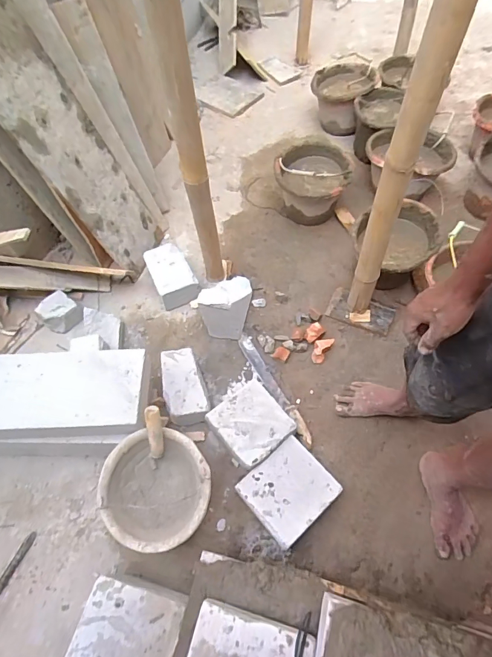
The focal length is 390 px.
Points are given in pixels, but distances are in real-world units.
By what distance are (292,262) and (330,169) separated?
417mm

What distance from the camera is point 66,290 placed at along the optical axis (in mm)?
1420

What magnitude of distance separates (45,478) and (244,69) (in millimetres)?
2268

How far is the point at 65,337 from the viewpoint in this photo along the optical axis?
4.491ft

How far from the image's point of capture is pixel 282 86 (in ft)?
7.100

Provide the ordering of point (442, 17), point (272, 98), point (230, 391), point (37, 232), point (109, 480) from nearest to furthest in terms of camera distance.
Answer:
1. point (442, 17)
2. point (109, 480)
3. point (230, 391)
4. point (37, 232)
5. point (272, 98)

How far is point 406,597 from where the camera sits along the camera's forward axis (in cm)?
94.1

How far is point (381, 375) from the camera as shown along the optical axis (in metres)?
1.226

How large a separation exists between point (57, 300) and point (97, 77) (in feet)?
2.700

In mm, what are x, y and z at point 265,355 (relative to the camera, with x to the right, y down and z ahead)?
(64, 87, 1284)

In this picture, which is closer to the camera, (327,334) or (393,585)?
(393,585)

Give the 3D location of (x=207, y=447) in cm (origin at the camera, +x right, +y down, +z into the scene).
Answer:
(-11.1, 34.0, 112.6)

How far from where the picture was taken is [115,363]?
103.4 cm

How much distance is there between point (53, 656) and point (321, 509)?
71.3cm

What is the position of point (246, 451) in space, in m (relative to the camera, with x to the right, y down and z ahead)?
(0.002, 0.321, 1.030)

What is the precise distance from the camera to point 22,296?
1444 millimetres

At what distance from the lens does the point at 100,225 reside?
1.313 m

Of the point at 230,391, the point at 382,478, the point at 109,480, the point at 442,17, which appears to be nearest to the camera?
the point at 442,17

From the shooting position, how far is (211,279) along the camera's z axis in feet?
4.616

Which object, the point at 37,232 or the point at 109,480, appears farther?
the point at 37,232

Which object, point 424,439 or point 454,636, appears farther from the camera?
point 424,439

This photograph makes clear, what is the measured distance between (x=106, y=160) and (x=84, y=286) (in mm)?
444

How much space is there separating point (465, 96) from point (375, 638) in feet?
8.034
